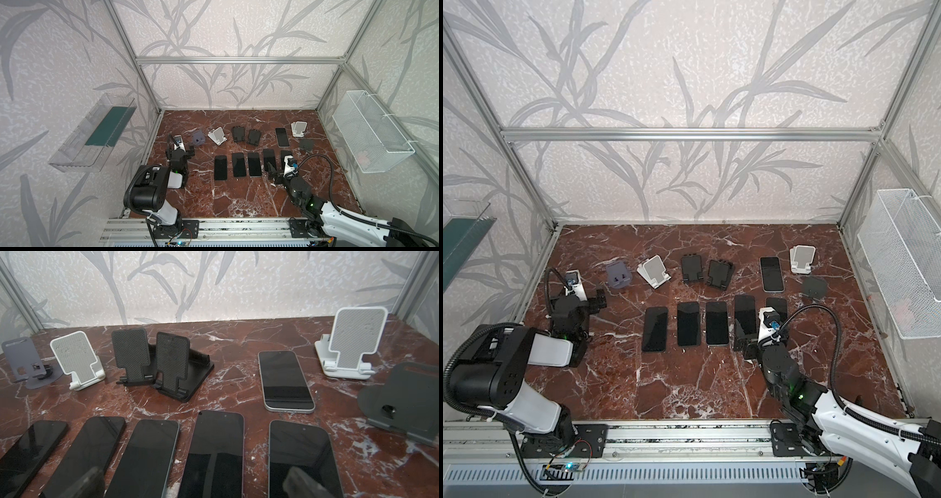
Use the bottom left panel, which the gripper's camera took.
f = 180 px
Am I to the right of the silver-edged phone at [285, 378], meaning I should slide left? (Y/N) N
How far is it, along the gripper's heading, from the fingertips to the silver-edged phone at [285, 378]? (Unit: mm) 221 mm
